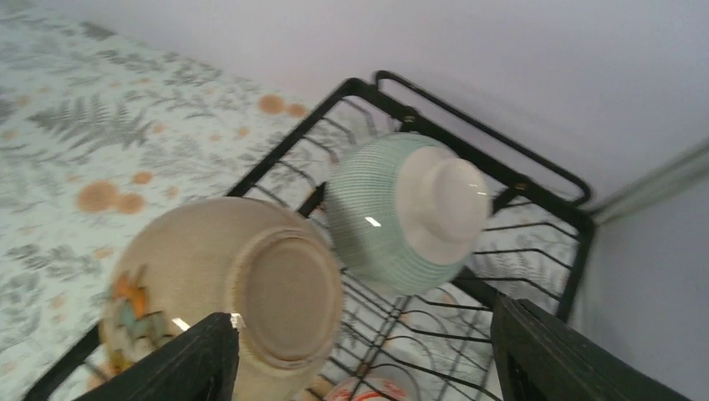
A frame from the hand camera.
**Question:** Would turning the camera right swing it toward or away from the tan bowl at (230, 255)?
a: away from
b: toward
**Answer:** a: away from

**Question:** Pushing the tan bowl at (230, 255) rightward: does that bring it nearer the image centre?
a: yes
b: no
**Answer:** a: yes

